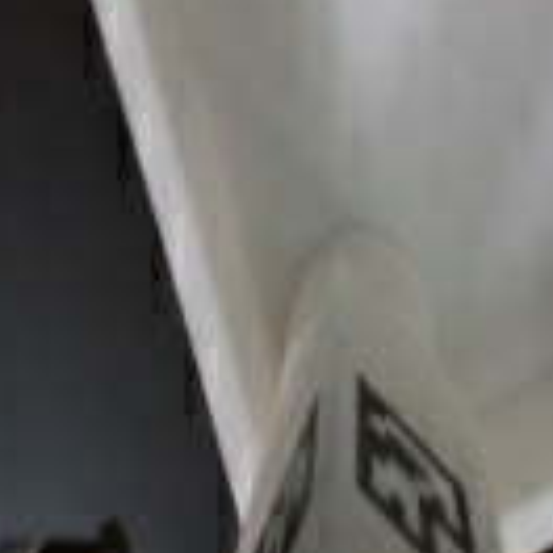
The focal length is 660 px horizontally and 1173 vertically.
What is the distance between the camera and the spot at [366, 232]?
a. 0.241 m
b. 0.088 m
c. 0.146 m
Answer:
c
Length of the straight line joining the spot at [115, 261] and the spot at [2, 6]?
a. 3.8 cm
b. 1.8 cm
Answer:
a
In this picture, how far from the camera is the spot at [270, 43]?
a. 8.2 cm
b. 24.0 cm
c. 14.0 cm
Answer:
c
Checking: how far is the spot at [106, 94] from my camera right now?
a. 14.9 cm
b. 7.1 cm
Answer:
a
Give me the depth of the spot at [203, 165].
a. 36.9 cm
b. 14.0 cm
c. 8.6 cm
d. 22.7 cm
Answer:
b
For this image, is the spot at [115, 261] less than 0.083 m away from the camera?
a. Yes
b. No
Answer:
b
